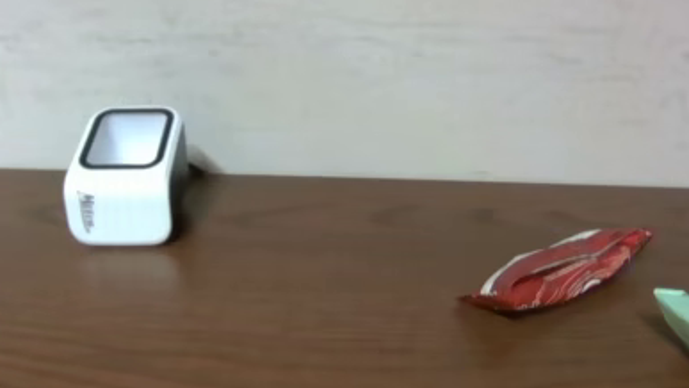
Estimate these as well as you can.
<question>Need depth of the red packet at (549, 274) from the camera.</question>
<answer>The depth is 40.3 centimetres.</answer>
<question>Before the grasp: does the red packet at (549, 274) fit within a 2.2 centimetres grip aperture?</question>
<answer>no</answer>
